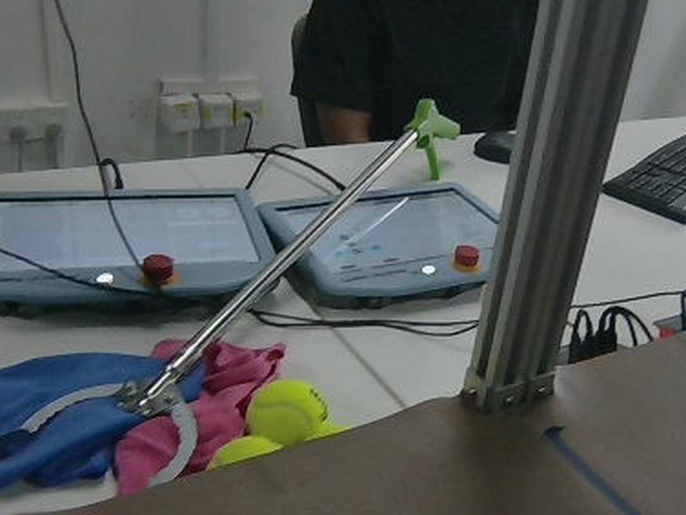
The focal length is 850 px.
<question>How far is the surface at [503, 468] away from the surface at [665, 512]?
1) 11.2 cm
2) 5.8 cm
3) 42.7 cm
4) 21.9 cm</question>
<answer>1) 11.2 cm</answer>
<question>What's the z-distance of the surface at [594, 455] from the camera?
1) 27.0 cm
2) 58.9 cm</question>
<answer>2) 58.9 cm</answer>
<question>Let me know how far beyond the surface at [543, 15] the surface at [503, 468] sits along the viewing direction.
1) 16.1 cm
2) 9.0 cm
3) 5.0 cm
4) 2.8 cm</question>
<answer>2) 9.0 cm</answer>
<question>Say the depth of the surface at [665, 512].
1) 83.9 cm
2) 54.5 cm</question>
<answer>2) 54.5 cm</answer>
